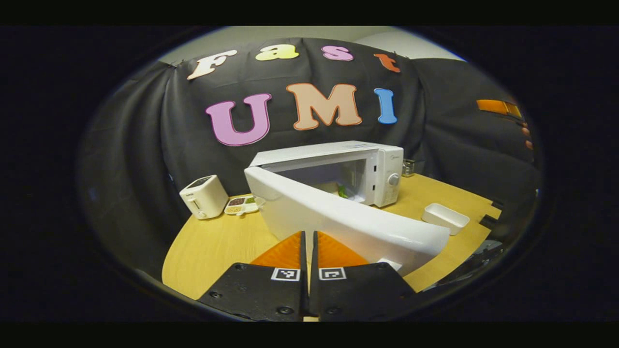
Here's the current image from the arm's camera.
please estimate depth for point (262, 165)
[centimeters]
Roughly 32.3 centimeters
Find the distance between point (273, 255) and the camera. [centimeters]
Roughly 9.6 centimeters
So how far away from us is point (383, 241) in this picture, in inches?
Roughly 3.9 inches
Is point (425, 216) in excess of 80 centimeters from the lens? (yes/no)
No
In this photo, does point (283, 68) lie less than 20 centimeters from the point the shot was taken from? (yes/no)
No
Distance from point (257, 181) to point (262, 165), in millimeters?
Roughly 71 millimeters
